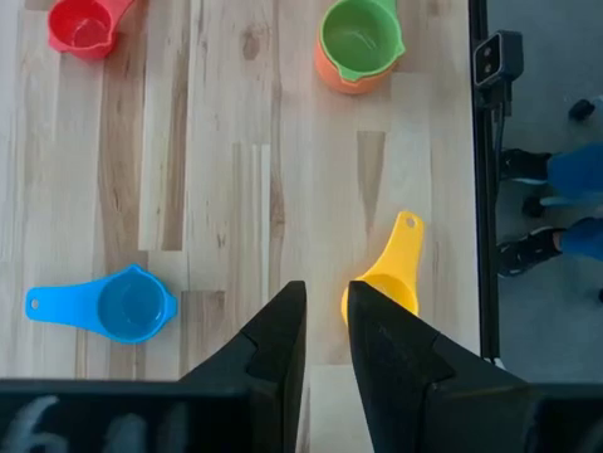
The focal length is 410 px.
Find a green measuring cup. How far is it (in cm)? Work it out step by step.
Position in the image: (359, 30)
Edge pixels: (322, 47), (401, 30)
Size in pixels = sqrt((401 - 322)**2 + (47 - 30)**2) = 81 px
True size ~ 7.9 cm
Distance = focal length * true size / size in pixels = 410 * 7.9 / 81 = 40.0 cm
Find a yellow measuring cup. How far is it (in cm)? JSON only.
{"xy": [390, 276], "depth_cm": 39.1}
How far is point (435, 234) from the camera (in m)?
0.440
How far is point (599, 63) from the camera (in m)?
1.405
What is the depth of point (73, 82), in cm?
41.7
